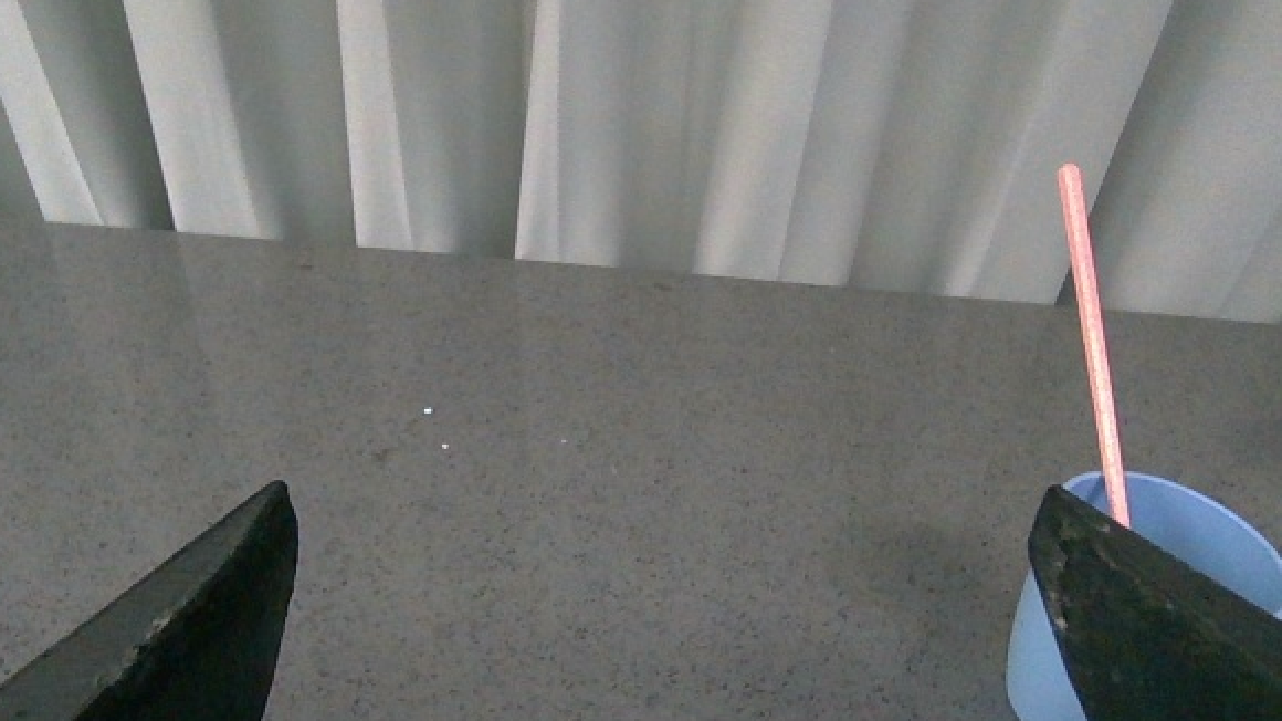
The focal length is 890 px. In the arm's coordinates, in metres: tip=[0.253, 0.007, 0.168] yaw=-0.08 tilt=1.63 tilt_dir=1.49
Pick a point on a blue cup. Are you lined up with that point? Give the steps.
Blue cup: pixel (1172, 516)
Spot straight below the gripper: below the image
Error right in the image ≈ 0.232 m
Error up in the image ≈ 0.191 m
Image right, in the arm's axes = (cos(yaw), sin(yaw)) = (cos(-0.08), sin(-0.08)) = (0.997, -0.080)
Image up, in the arm's axes = (-sin(yaw), cos(yaw)) = (0.080, 0.997)
Move = error right × image right + error up × image up = 0.232 × (0.997, -0.080) + 0.191 × (0.080, 0.997) = (0.247, 0.172) m
Goal = tip + move = (0.253, 0.007) + (0.247, 0.172) = (0.500, 0.179) m
Length of the move = √(0.247² + 0.172²) = 0.301 m
Lined up (within 0.02 m)? 0.301 ≥ 0.02, so no
